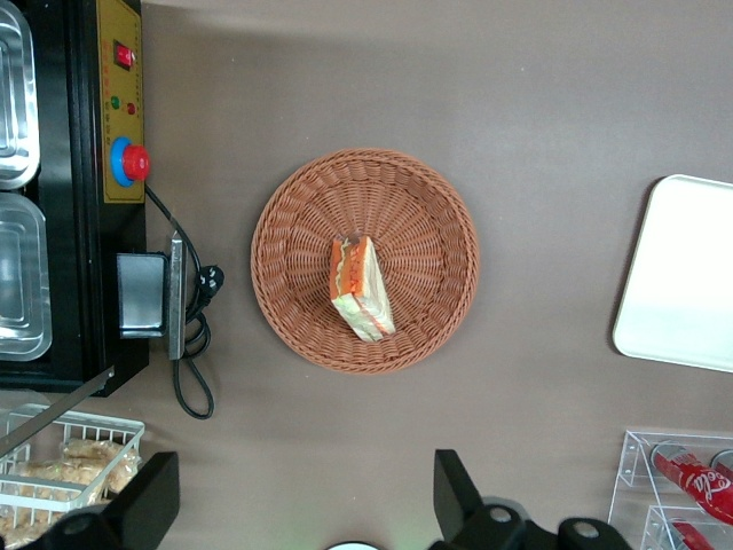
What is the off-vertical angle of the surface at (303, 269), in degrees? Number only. 89
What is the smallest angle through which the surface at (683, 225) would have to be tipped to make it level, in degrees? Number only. 0
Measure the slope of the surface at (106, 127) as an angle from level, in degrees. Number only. 88
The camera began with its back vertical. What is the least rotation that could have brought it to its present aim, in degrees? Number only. 81
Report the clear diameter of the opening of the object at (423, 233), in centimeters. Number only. 27.4
